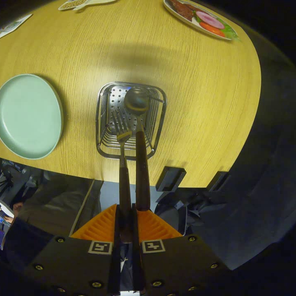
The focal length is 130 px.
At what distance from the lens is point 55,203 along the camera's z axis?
1.157 ft

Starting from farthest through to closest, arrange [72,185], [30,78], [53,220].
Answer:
[72,185]
[53,220]
[30,78]

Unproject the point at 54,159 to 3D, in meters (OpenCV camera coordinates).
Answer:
(-0.215, 0.029, 0.259)

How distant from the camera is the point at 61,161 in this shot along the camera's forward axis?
0.866 feet

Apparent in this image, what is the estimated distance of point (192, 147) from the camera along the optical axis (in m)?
0.294

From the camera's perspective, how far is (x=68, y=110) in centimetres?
21.9

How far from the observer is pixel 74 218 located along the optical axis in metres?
0.323

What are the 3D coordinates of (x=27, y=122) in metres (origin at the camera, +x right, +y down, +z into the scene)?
(-0.257, -0.071, 0.203)

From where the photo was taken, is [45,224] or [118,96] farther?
[45,224]

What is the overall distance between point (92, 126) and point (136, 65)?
15.9cm

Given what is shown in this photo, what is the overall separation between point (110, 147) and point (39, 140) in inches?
6.58

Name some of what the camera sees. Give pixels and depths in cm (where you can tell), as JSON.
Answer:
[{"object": "wooden table", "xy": [194, 102], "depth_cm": 24.7}, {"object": "wire holder", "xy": [107, 119]}]

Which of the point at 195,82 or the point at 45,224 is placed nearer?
the point at 195,82

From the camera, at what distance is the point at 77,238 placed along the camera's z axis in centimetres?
6.5

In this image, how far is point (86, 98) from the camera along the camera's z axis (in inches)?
8.44

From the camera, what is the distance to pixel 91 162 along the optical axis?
276mm

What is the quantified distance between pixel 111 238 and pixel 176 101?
0.256 m

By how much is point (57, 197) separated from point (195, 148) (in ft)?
1.630
